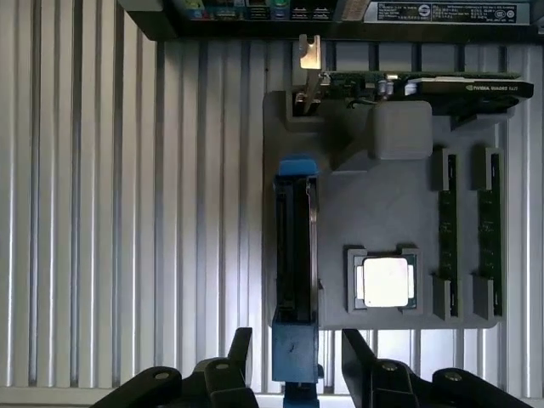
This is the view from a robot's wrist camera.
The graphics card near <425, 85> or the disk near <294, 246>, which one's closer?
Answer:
Should be the disk.
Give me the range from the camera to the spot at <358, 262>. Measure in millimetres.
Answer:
Somewhere near 281 millimetres.
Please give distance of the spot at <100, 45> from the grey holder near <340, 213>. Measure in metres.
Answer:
Around 0.266 metres, point to point.
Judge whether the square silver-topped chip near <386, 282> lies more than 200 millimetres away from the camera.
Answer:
Yes
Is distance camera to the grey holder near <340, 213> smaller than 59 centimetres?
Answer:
Yes
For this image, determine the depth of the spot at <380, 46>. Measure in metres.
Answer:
Roughly 0.302 metres from the viewpoint.
